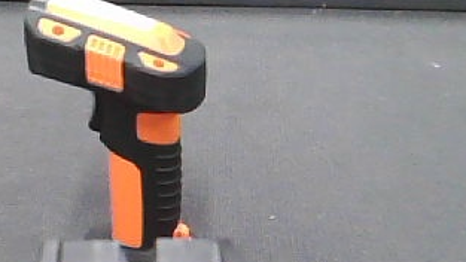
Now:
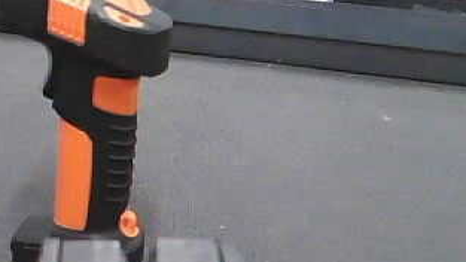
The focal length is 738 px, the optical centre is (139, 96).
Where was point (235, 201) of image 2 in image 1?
[285, 184]
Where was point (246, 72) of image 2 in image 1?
[291, 23]
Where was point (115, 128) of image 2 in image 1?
[161, 157]
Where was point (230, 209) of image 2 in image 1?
[280, 194]
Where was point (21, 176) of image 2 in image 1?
[79, 176]
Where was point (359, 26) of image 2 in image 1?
out of view
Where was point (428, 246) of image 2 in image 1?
out of view
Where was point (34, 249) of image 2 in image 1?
out of view
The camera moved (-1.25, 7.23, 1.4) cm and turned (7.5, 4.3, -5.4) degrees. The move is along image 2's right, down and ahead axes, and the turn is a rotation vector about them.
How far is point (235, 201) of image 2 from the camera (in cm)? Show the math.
Match in image 1: (285, 184)
Lens distortion: small
With the camera's turn undone = (285, 184) rotated by (-7.5, -4.3, 5.4) degrees = (218, 293)
Parallax in y = 293 − 201 = 92 px
Pixels from centre = 293 − 96 = 197 px
Depth = (focal length × move down − pixels from centre × move ahead) ÷ parallax = (738 × 7.23 − 197 × 1.4) ÷ 92 = (5335.74 − 275.8) ÷ 92 = 5059.94 ÷ 92 = 55.0 cm
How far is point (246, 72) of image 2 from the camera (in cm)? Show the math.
Match in image 1: (291, 23)
Lens distortion: small
With the camera's turn undone = (291, 23) rotated by (-7.5, -4.3, 5.4) degrees = (235, 132)
Parallax in y = 132 − 72 = 60 px
Pixels from centre = 132 − 96 = 36 px
Depth = (focal length × move down − pixels from centre × move ahead) ÷ parallax = (738 × 7.23 − 36 × 1.4) ÷ 60 = (5335.74 − 50.4) ÷ 60 = 5285.34 ÷ 60 = 88.1 cm
